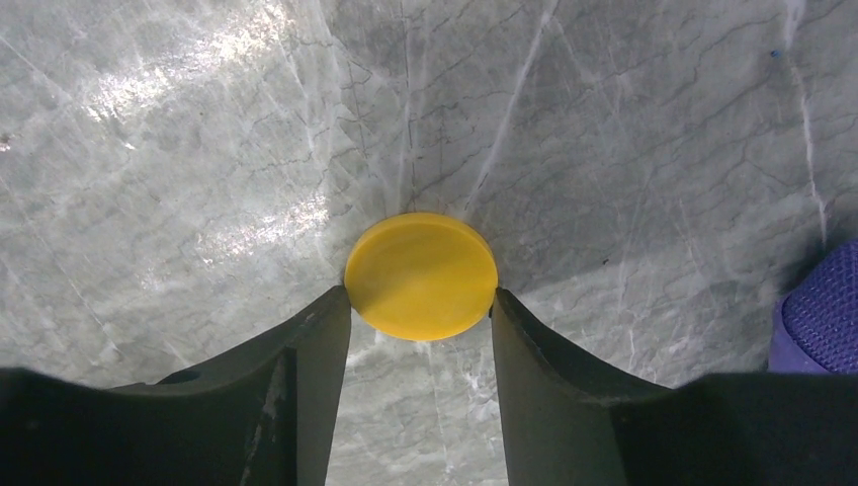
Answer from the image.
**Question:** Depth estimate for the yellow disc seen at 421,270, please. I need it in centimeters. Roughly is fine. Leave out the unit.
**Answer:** 14

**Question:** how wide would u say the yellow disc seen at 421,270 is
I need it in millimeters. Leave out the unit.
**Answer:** 49

